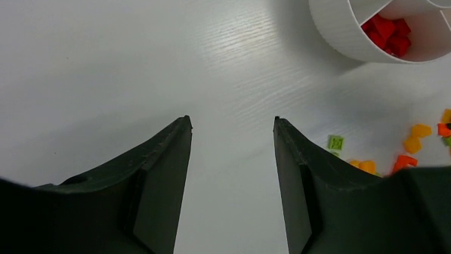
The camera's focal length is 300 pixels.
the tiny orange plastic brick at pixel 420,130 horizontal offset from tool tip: right: 8.9 inches
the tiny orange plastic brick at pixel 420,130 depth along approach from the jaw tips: 4.4 inches
